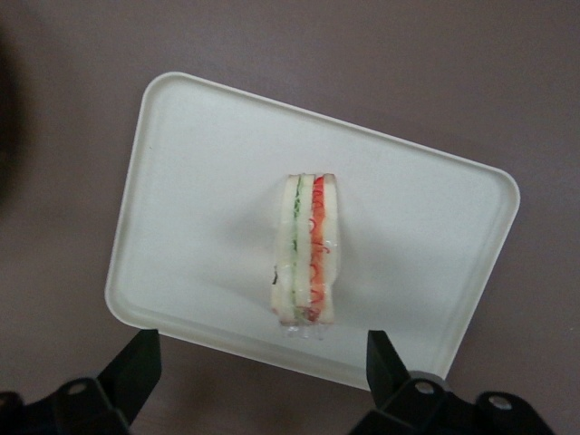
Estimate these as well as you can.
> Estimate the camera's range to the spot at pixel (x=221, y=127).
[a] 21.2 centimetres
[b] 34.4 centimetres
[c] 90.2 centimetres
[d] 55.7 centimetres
[b] 34.4 centimetres
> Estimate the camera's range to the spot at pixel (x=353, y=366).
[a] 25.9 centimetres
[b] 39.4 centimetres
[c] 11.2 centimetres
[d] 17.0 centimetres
[b] 39.4 centimetres
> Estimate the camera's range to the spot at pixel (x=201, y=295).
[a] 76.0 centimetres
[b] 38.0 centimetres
[b] 38.0 centimetres
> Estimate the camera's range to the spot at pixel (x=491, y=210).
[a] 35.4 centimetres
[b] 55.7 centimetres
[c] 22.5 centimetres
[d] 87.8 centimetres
[a] 35.4 centimetres
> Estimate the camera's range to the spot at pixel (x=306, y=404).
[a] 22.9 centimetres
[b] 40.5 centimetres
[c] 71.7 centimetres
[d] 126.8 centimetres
[b] 40.5 centimetres
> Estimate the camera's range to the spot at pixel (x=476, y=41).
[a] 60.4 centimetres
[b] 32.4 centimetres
[b] 32.4 centimetres
